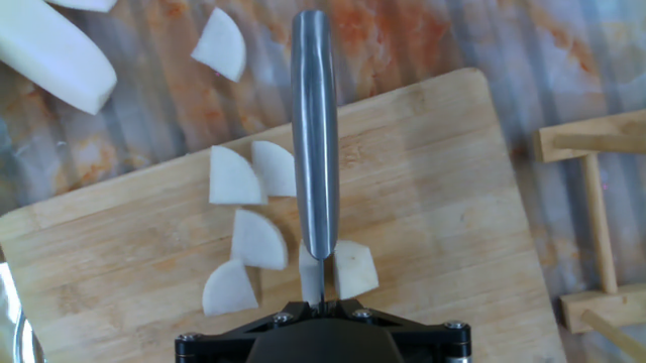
Would the wooden cutting board located at (115, 248) be on the right or left hand side of a person facing the camera head-on? Answer: Right.
With col = int(2 * x / width), which index would the wooden cutting board located at (115, 248) get, column 1 or column 0? Answer: Column 0.
